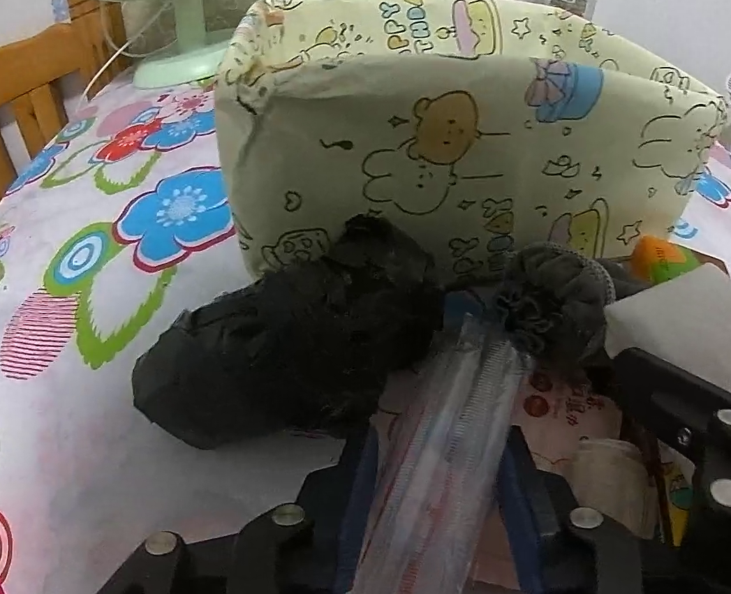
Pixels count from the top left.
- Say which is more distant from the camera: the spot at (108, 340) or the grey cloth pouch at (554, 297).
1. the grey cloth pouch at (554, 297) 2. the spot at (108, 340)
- 2.
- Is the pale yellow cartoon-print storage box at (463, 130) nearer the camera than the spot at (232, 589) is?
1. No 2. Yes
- 1.
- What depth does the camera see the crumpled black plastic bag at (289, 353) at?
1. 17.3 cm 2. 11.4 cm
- 2.
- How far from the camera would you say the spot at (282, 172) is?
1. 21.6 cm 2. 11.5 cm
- 2.
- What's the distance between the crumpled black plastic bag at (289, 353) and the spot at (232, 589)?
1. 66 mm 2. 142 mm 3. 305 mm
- 1.
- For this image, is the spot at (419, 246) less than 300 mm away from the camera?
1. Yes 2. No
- 1.
